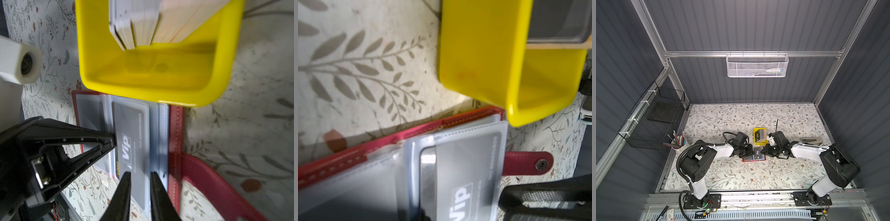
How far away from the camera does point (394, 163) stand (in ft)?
0.23

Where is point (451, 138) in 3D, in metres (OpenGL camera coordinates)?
(0.003, -0.013, -0.085)

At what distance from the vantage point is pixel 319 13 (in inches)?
1.93

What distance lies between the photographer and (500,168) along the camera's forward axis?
0.11 metres

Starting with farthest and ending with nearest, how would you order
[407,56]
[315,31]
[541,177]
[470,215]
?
[541,177], [470,215], [407,56], [315,31]

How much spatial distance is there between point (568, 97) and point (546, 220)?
65mm

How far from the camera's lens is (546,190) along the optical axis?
11.1 cm

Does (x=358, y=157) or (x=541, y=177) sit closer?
(x=358, y=157)

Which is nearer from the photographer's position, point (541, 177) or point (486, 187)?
point (486, 187)

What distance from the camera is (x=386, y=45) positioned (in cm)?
6.6

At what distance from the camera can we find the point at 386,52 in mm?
67

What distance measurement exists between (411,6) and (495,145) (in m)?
0.08

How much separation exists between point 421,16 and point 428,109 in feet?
0.12

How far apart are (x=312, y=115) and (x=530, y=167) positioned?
14.0 cm

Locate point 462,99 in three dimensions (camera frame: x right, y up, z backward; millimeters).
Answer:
(10, 6, -107)

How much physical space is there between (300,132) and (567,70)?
14.2 centimetres

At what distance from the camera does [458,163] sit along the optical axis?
0.09 m

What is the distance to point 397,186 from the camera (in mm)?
73

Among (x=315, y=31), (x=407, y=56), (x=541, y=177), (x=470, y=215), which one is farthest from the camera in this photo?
(x=541, y=177)

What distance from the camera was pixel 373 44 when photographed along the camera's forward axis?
0.206 feet

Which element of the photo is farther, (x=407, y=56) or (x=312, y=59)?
(x=407, y=56)

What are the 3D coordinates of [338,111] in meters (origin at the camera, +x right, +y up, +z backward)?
(-0.037, 0.000, -0.056)
